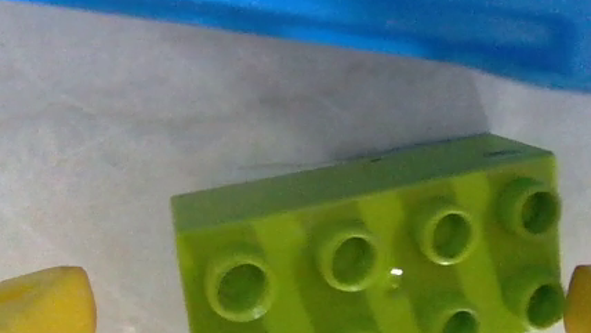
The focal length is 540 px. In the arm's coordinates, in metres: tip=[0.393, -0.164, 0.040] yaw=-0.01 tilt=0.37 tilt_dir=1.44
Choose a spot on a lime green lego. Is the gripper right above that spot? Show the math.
Lime green lego: at (366, 277)
Going straight down, the gripper lands at: (328, 296)
Gap right in the image ~ 0.005 m
Gap up in the image ~ 0.007 m
Image right, in the arm's axes = (cos(yaw), sin(yaw)) = (cos(-0.01), sin(-0.01)) = (1.000, -0.010)
Image up, in the arm's axes = (-sin(yaw), cos(yaw)) = (0.010, 1.000)
Move = gap right * image right + gap up * image up = 0.005 * (1.000, -0.010) + 0.007 * (0.010, 1.000) = (0.005, 0.007) m
New position = tip + move = (0.393, -0.164) + (0.005, 0.007) = (0.398, -0.157) m
Distance to move = sqrt(0.005**2 + 0.007**2) = 0.009 m
Lined up (within 0.02 m)? 0.009 < 0.02, so yes
